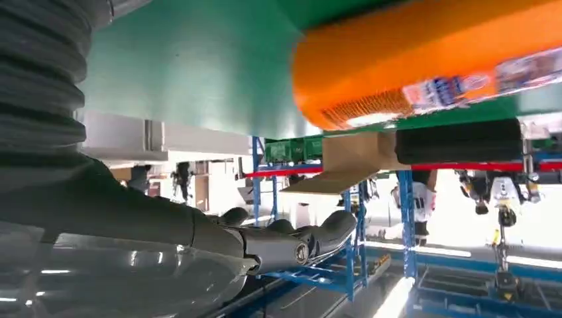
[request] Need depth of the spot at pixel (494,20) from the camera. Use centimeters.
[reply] 13.5 cm.
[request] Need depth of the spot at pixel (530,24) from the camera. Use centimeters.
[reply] 13.1 cm.
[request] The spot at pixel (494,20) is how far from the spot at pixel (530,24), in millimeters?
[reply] 14 mm.
